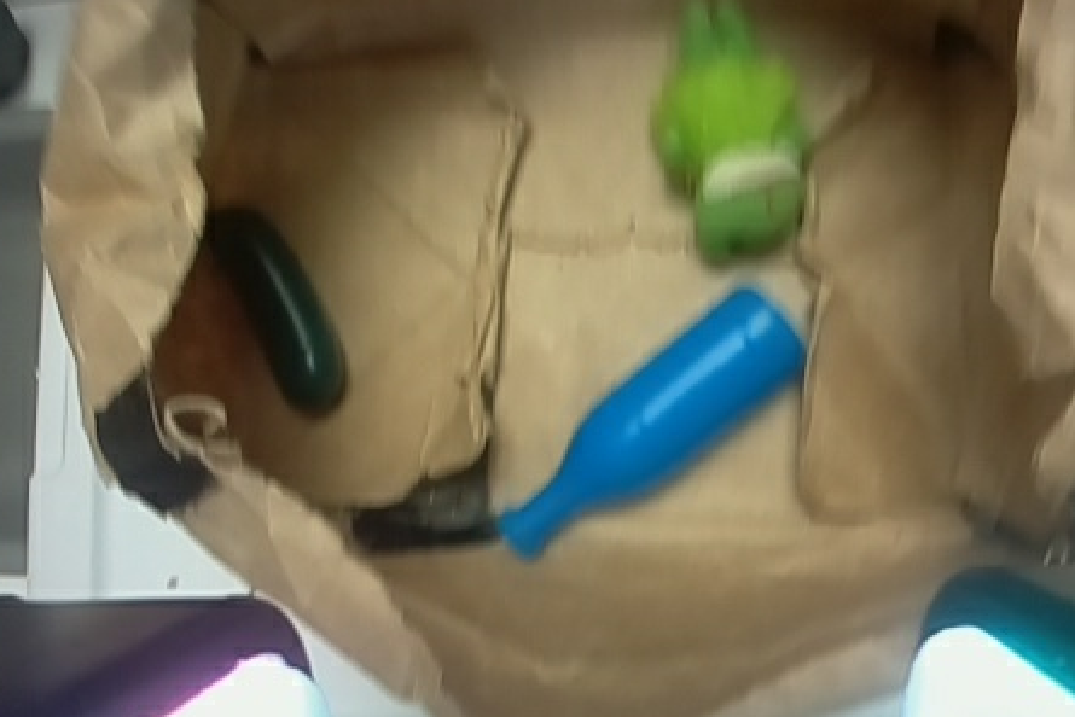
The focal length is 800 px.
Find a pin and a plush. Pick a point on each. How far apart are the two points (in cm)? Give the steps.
Pin: pixel (658, 421), depth ~ 24.7 cm
Plush: pixel (733, 138), depth ~ 24.8 cm
Offset in the image plane ~ 9.1 cm
Depth offset = 24.8 - 24.7 = 0.1 cm
Total distance = sqrt(offset in the image plane**2 + depth offset**2) = sqrt(9.1**2 + 0.1**2) = 9.1 cm
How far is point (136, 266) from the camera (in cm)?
16.9
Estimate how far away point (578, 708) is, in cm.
16.4
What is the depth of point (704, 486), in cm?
26.4
